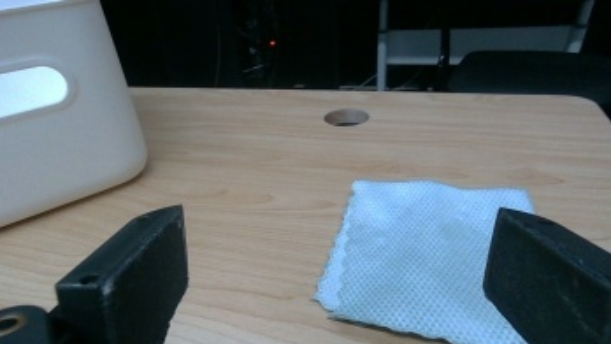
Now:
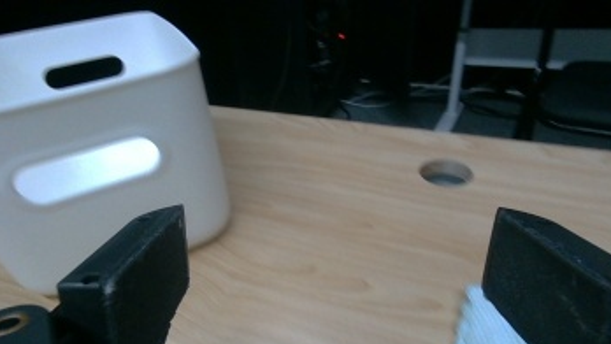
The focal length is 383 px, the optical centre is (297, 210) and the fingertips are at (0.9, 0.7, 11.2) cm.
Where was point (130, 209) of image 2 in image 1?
[40, 140]
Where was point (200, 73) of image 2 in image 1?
[103, 10]
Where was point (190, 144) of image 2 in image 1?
[98, 77]
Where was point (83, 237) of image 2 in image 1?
out of view
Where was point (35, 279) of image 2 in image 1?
out of view
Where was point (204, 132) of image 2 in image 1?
[112, 67]
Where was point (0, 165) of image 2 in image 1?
out of view
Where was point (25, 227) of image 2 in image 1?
out of view
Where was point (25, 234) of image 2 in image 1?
out of view
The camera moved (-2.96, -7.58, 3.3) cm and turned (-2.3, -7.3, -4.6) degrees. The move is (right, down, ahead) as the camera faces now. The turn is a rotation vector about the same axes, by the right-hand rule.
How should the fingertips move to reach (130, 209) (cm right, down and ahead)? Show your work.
Same point in image 1: (40, 140)
Lens distortion: small
Without the rotation = (40, 140) rotated by (2.3, 7.3, 4.6) degrees = (110, 112)
Parallax in y = 112 - 209 = -97 px
Pixels from centre = 112 - 210 = -98 px
Depth = (focal length × move down - pixels from centre × move ahead) / parallax = (383 × (-7.58) - (-98) × 3.3) / (-97) = (-2903.14 - (-323.4)) / (-97) = -2579.74 / (-97) = 26.6 cm
Right of the camera = (x - centre x) × depth / focal length = (130 - 297) × 26.6 / 383 = -11.6 cm
Down from the camera = (y - centre y) × depth / focal length = (209 - 210) × 26.6 / 383 = -0.1 cm
From the fingertips = (right, down, depth) - fingertips = (-11.6, -0.1, 26.6) - (0.9, 0.7, 11.2) = (-12.5, -0.8, 15.4) cm
Would closing now pinch that exact spot? no
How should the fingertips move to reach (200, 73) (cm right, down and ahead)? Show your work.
Same point in image 1: (103, 10)
Lens distortion: small
Without the rotation = (103, 10) rotated by (2.3, 7.3, 4.6) degrees = (174, -12)
Parallax in y = -12 - 73 = -85 px
Pixels from centre = -12 - 210 = -222 px
Depth = (focal length × move down - pixels from centre × move ahead) / parallax = (383 × (-7.58) - (-222) × 3.3) / (-85) = (-2903.14 - (-732.6)) / (-85) = -2170.54 / (-85) = 25.5 cm
Right of the camera = (x - centre x) × depth / focal length = (200 - 297) × 25.5 / 383 = -6.5 cm
Down from the camera = (y - centre y) × depth / focal length = (73 - 210) × 25.5 / 383 = -9.1 cm
From the fingertips = (right, down, depth) - fingertips = (-6.5, -9.1, 25.5) - (0.9, 0.7, 11.2) = (-7.4, -9.8, 14.3) cm
Would closing now pinch that exact spot? no
